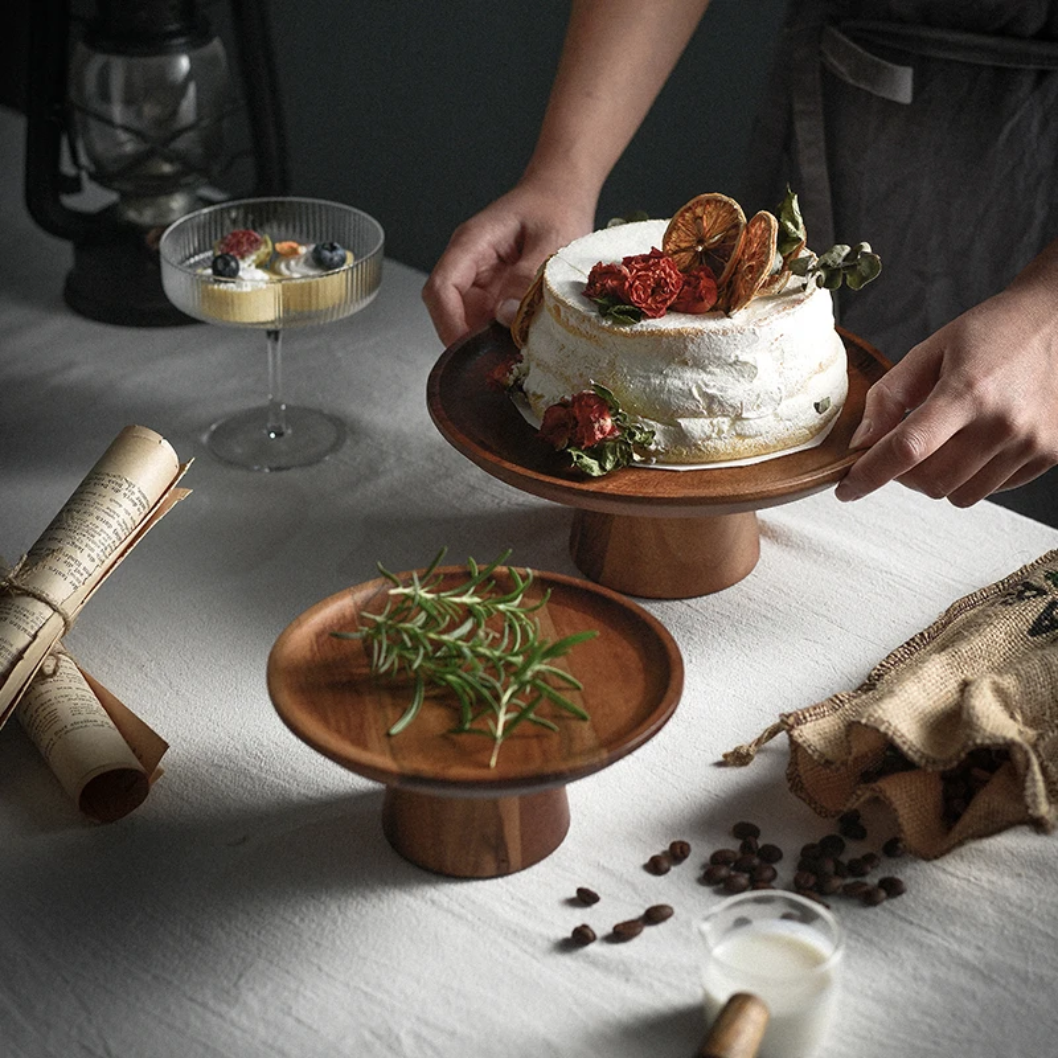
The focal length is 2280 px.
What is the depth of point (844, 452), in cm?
122.1
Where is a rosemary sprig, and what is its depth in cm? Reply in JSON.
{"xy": [471, 650], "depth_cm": 104.0}
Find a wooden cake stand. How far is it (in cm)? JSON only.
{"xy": [638, 499], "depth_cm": 116.2}
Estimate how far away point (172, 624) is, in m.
1.25
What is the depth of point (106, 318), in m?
1.60
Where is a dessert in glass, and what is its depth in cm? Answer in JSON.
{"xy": [273, 300], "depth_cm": 139.8}
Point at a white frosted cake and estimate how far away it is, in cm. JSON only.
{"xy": [689, 359], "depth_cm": 119.8}
